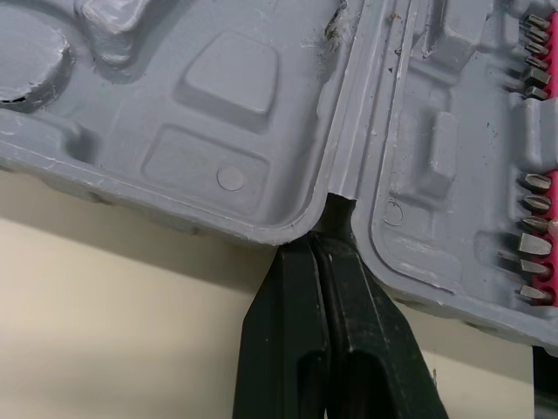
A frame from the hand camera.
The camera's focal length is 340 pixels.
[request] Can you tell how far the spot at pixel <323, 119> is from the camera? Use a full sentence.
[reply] The distance between the lens and the spot at pixel <323, 119> is 95 millimeters.
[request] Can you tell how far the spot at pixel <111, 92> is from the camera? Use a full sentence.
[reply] The distance between the lens and the spot at pixel <111, 92> is 97 millimeters.
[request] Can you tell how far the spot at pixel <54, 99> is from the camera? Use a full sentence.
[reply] The distance between the lens and the spot at pixel <54, 99> is 91 millimeters.
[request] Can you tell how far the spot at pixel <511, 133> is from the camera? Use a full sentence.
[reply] The distance between the lens and the spot at pixel <511, 133> is 126 millimeters.
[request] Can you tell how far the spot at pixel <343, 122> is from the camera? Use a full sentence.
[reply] The distance between the lens and the spot at pixel <343, 122> is 93 millimeters.
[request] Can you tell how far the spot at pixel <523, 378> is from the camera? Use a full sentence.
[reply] The distance between the lens and the spot at pixel <523, 378> is 112 millimeters.
